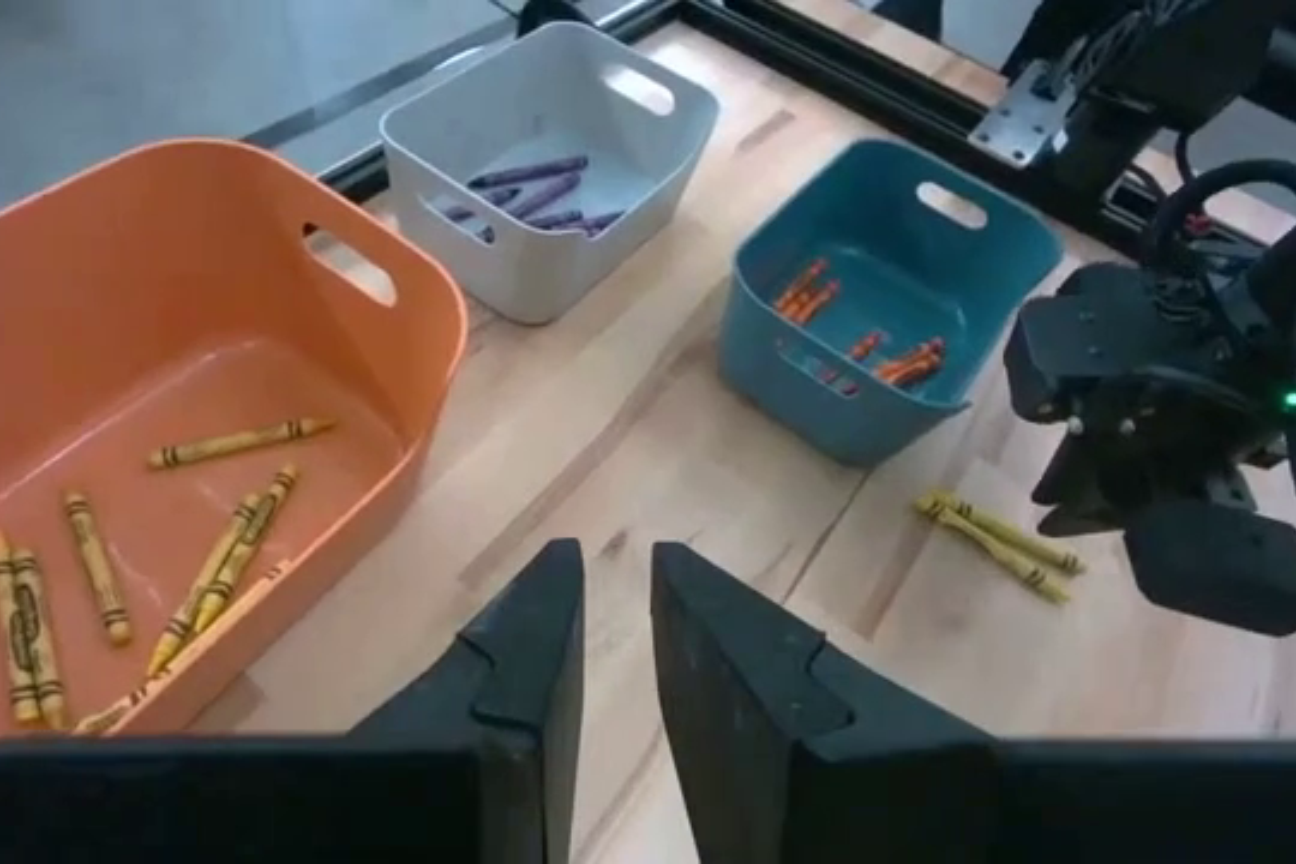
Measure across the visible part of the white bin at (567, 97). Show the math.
Real size ≈ 15.5 cm
Edges: (473, 67), (632, 250)
Size in pixels = √((632 − 473)² + (250 − 67)²) = 242 px
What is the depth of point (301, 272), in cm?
38.7
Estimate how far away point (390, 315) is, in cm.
36.4
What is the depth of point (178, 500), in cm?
37.6
